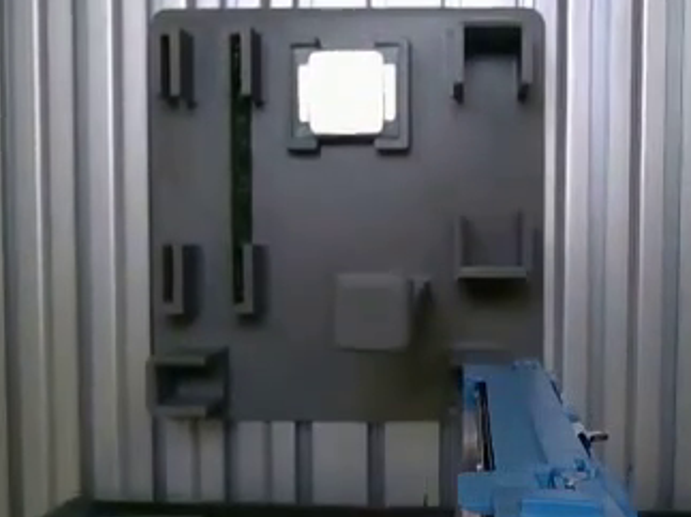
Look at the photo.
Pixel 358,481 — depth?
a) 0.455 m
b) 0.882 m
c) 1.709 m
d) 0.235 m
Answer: a
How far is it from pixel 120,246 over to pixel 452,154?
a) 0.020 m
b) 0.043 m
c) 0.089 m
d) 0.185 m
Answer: d
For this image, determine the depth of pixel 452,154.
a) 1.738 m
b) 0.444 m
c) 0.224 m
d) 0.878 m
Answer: b
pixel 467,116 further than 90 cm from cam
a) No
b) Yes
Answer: a
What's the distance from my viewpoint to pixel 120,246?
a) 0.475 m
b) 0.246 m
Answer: a
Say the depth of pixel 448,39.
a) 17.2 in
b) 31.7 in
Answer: a
